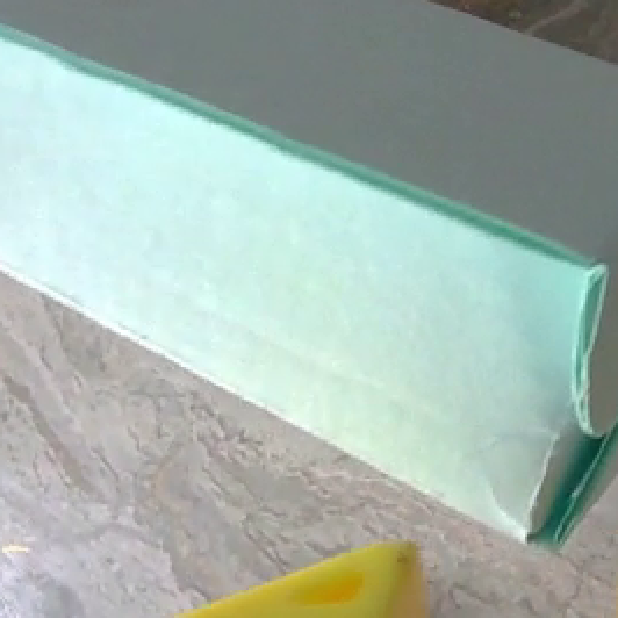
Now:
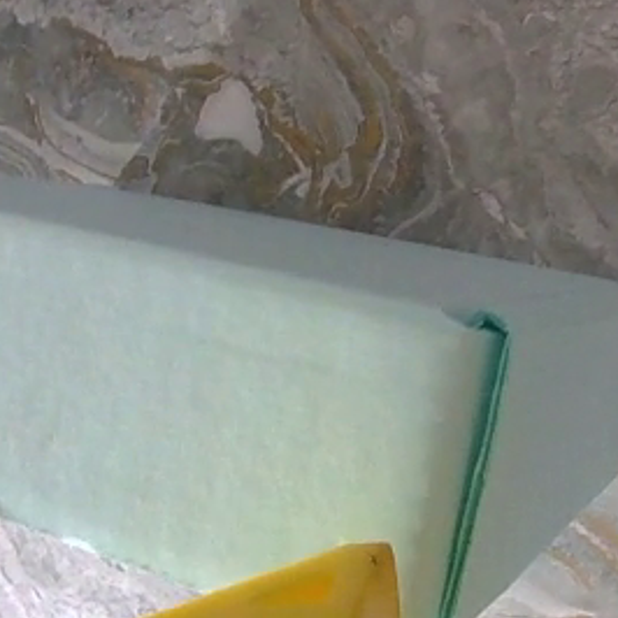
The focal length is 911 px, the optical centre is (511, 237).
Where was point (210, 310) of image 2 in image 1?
moved
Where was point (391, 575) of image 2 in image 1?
on the gripper
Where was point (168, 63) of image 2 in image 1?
out of view
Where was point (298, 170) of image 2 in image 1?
out of view
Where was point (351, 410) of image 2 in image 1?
moved
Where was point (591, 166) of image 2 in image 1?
out of view
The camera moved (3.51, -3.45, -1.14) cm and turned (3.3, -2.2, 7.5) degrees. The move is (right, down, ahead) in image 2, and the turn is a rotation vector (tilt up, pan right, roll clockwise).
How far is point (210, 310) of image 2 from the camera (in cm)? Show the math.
Match in image 1: it moved, so can't triangulate
Estimated depth ≈ 11.1 cm
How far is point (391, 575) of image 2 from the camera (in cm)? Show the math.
Match in image 1: it moves with the camera, so can't triangulate
Estimated depth ≈ 8.9 cm
